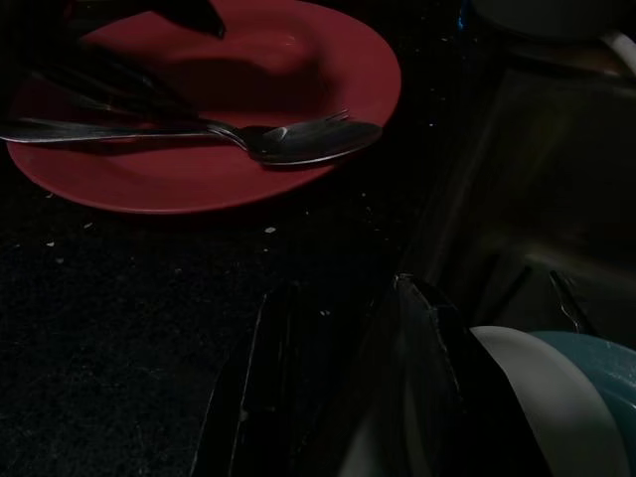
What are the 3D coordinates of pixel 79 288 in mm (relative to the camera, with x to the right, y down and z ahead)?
(-99, 26, 162)

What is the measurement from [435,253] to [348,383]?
81 mm

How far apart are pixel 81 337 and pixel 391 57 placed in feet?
0.684

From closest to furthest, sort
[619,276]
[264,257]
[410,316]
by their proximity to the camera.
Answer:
[410,316] < [264,257] < [619,276]

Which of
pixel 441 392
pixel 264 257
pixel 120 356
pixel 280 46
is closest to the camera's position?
pixel 441 392

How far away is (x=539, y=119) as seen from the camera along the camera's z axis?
0.967ft

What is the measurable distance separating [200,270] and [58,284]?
5.9 centimetres

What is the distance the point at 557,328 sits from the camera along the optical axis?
35.1cm

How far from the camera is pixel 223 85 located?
249 millimetres

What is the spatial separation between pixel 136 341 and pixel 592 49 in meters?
0.352

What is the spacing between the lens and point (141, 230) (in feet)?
0.593

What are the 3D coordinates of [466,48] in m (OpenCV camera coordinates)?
(0.102, -0.123, 0.279)

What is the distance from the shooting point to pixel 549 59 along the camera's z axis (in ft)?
0.983

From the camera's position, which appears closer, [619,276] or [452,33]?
[452,33]

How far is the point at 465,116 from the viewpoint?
0.770ft

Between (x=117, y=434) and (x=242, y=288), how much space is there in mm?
64

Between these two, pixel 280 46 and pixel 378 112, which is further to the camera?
pixel 280 46

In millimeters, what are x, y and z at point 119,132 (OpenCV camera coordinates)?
(-101, -46, 199)

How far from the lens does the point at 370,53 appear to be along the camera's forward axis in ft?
0.787

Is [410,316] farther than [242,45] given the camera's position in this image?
No

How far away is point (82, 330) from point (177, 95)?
0.141 m

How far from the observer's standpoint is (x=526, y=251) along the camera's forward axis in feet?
1.256

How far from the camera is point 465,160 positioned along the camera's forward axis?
219mm
